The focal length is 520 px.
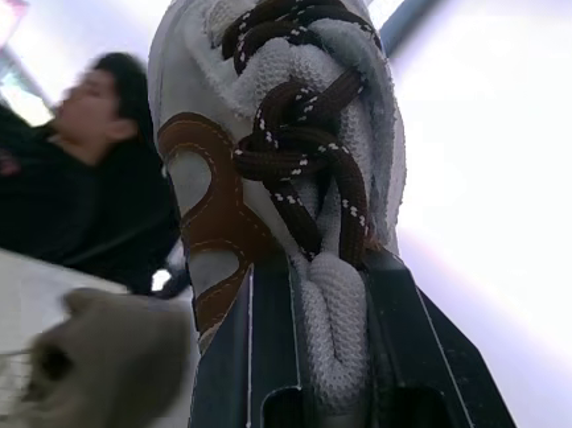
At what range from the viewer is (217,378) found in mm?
63

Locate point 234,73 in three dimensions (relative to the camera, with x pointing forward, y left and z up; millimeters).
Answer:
(99, 10, 26)

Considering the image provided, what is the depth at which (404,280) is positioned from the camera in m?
0.07

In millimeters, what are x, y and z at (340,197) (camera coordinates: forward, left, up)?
(84, -9, 3)

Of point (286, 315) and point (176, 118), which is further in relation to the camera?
point (176, 118)

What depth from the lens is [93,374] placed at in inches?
10.18

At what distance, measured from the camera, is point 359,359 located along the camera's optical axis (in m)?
0.07

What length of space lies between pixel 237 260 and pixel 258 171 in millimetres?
21

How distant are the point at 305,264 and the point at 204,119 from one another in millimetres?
40

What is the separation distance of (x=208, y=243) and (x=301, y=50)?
1.58 inches

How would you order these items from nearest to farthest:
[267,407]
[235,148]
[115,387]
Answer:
[267,407] < [235,148] < [115,387]

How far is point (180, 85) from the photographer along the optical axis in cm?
11.1

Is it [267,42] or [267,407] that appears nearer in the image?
[267,407]

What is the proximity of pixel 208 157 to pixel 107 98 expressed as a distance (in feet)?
3.79

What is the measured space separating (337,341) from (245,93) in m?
0.05

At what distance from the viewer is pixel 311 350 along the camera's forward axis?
0.07m

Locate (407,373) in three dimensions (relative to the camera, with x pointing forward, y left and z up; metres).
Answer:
(0.063, -0.015, -0.020)

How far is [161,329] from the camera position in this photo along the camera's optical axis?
275 millimetres

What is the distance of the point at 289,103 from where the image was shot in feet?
0.28

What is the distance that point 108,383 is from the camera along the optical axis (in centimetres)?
25.9

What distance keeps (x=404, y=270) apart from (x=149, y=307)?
23.2 cm

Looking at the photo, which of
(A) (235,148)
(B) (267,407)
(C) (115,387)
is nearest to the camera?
(B) (267,407)
